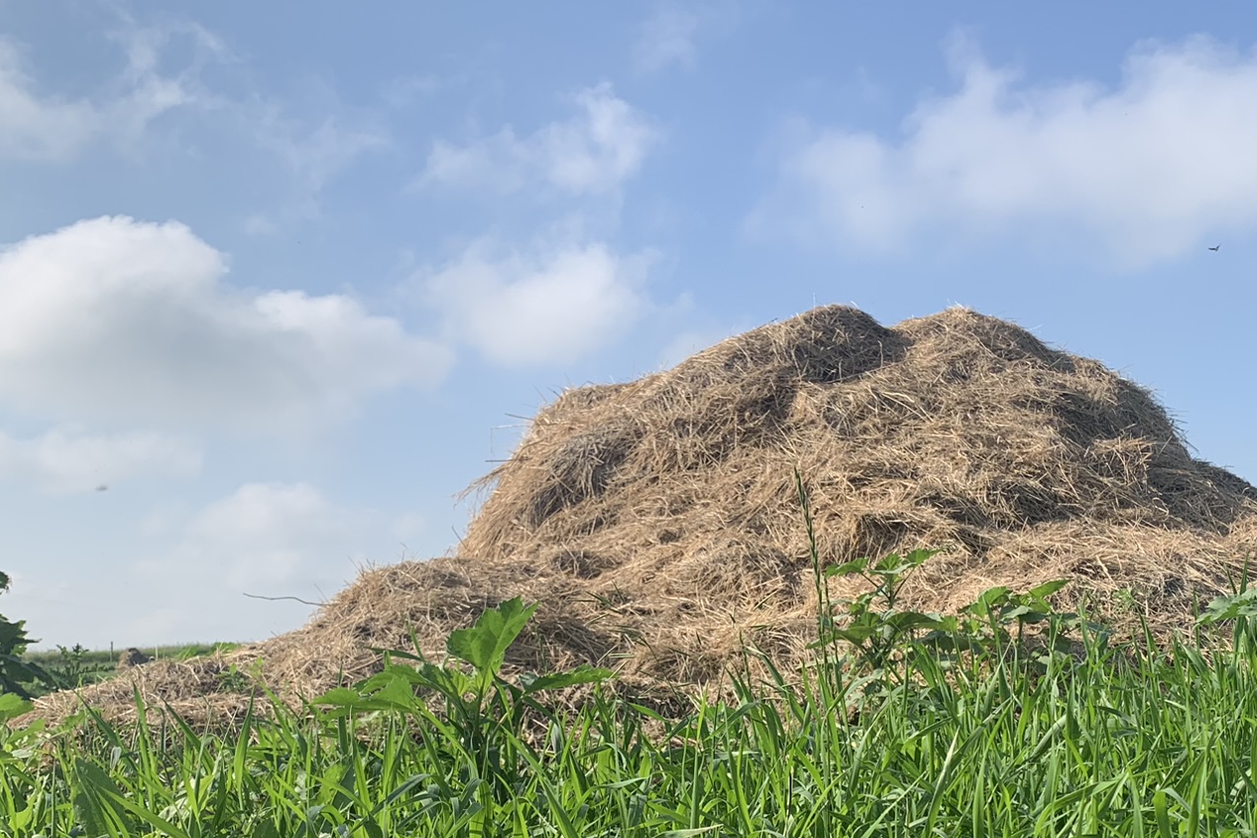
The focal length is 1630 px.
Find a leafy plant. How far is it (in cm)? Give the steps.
Position in the image: (464, 677)
Edge pixels: (320, 701), (613, 673)
Size in pixels = √((613 - 320)² + (701 - 673)²) = 294 px
Actual size ≈ 49.2 cm
Distance from the camera = focal length · actual size / size in pixels = 1630 · 49.2 / 294 = 272.8 cm
